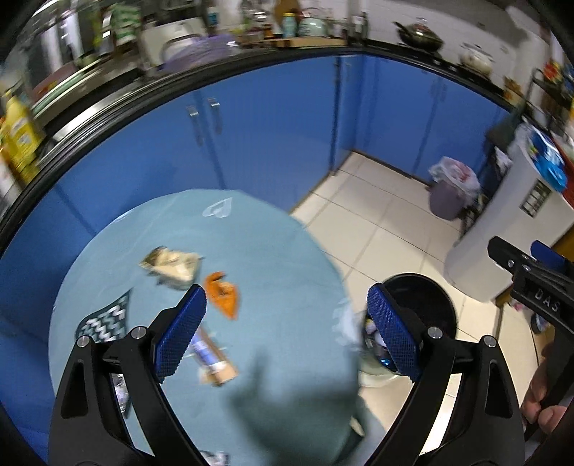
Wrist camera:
Range to the spot at (x=144, y=100), in centimetres? Reply in plain English.
The spot at (x=144, y=100) sits about 33.0 centimeters away.
Need to know the nearer one: the spot at (x=243, y=396) or the spot at (x=193, y=79). Reply in plain English.
The spot at (x=243, y=396) sits closer.
camera to the spot at (x=334, y=320) distance pls
In centimetres, please. Reply in plain English.
It's 24.1 centimeters away.
What distance separates the spot at (x=348, y=326) from the camera, in centimetres? Reply in plain English.
23.5 centimeters, roughly.
